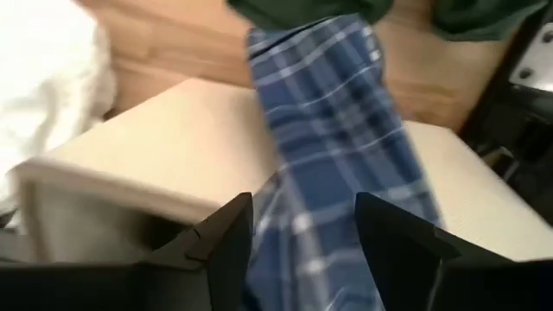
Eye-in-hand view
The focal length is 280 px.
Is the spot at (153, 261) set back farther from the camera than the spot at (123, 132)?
No
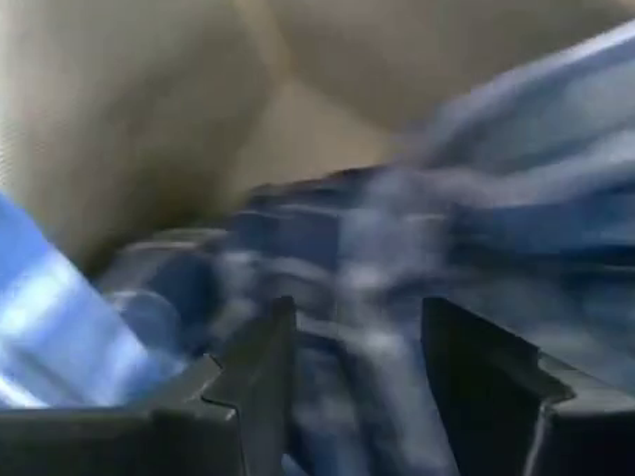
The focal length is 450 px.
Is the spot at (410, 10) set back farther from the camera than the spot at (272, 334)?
Yes
